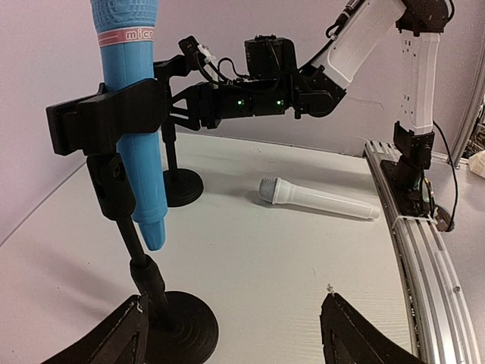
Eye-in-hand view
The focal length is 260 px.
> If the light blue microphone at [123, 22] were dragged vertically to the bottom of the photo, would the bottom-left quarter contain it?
yes
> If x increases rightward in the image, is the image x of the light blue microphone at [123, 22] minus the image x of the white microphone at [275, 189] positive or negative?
negative
